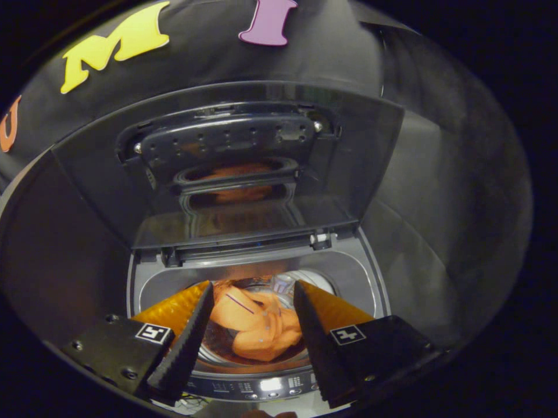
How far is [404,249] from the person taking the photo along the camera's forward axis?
0.55 metres

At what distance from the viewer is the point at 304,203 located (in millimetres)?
211

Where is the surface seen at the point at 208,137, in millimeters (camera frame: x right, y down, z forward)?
(-49, -59, 118)

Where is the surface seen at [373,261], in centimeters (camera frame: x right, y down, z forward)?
(14.7, 9.0, 25.0)

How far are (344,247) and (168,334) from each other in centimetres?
27.2

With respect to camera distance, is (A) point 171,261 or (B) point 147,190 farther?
(A) point 171,261

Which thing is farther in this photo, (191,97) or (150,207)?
(150,207)

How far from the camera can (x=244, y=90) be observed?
10.0 cm

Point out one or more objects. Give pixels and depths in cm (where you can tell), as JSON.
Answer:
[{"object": "lid", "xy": [230, 168]}, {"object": "top-loading washing machine", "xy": [346, 273], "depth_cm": 27.5}]

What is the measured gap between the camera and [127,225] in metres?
0.17

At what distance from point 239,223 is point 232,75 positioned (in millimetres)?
467

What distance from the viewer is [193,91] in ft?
0.29

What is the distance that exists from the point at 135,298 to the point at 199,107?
1.005 ft

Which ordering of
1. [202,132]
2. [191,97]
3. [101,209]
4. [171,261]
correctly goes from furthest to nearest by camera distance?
[171,261] > [101,209] > [202,132] > [191,97]

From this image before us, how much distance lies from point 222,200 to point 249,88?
4.76 inches

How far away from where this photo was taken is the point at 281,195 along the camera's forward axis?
0.19 m

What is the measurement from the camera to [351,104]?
126 mm

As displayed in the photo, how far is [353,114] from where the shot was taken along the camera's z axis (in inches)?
5.27
